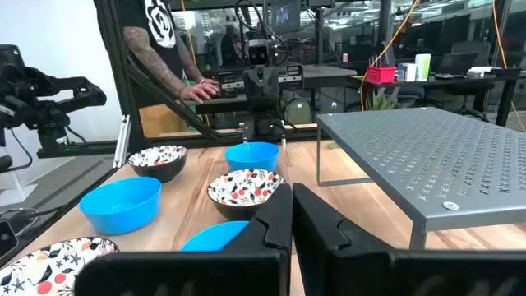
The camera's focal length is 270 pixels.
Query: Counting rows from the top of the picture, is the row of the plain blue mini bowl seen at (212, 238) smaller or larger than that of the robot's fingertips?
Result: larger
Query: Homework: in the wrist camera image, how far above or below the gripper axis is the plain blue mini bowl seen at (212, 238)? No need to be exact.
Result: 16 centimetres down
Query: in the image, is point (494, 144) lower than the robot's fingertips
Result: no
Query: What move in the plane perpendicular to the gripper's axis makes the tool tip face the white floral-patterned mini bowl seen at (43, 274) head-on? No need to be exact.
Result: 25 centimetres left and 17 centimetres down
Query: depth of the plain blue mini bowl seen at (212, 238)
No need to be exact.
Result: 32 centimetres
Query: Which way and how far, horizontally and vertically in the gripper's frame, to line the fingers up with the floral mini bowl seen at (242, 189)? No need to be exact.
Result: 6 centimetres left and 17 centimetres down
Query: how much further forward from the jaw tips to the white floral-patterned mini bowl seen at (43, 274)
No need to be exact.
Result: 12 centimetres
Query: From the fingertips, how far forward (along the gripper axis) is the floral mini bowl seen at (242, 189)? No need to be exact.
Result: 31 centimetres
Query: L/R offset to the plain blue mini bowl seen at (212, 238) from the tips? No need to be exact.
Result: 8 centimetres left
